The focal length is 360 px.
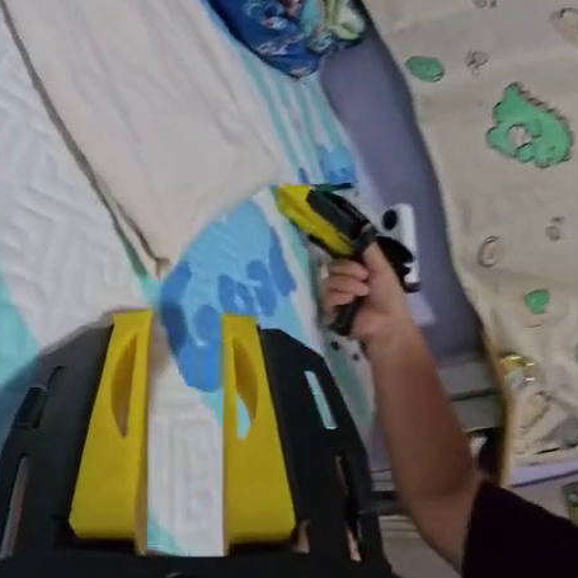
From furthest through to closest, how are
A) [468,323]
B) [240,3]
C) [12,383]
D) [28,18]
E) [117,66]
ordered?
[468,323] > [240,3] > [117,66] > [28,18] > [12,383]

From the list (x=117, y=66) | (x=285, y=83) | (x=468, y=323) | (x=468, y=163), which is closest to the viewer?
(x=117, y=66)

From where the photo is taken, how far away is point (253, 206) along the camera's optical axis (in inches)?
13.77

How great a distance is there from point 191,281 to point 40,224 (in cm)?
10.9

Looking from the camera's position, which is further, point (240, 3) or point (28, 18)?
point (240, 3)

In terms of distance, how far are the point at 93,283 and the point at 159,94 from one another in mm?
165

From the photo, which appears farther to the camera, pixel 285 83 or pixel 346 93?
pixel 346 93

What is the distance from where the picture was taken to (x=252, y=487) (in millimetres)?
66

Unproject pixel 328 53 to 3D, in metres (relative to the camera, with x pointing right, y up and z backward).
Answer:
(0.122, 0.550, -0.761)

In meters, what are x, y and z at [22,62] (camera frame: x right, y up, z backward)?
(-0.117, 0.113, -0.118)

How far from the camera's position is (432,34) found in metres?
0.668

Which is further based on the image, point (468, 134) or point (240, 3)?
point (468, 134)

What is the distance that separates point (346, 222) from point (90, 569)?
0.386 metres

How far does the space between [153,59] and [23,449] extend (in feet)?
0.902

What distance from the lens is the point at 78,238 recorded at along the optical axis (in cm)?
13.4

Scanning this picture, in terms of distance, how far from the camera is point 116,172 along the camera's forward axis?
0.163 metres

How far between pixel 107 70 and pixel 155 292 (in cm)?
14.2

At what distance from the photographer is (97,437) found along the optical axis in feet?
0.222

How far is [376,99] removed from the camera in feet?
2.766

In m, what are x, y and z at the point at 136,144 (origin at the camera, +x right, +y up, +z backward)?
(-0.085, 0.087, -0.187)

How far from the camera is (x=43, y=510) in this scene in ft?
0.161

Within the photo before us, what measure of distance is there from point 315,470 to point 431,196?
3.067ft

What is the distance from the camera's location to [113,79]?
0.592 ft
